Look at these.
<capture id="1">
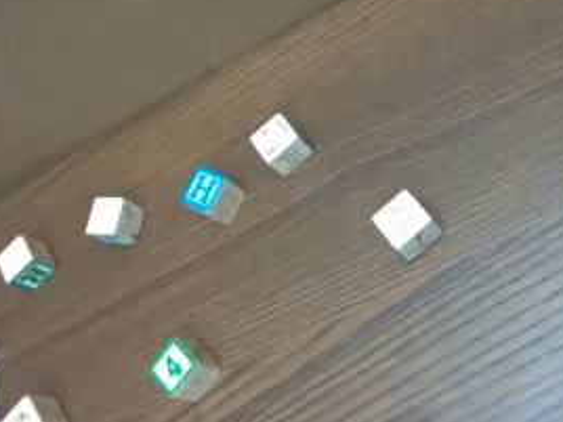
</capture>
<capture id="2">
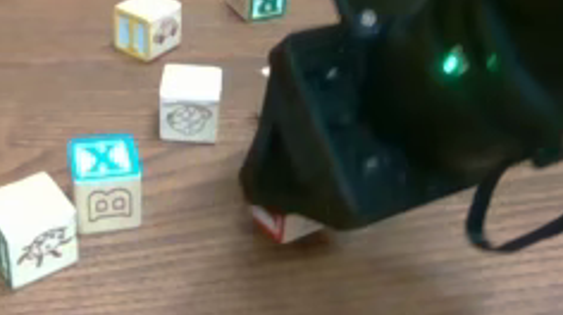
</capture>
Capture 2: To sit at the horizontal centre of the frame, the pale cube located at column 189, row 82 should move right.
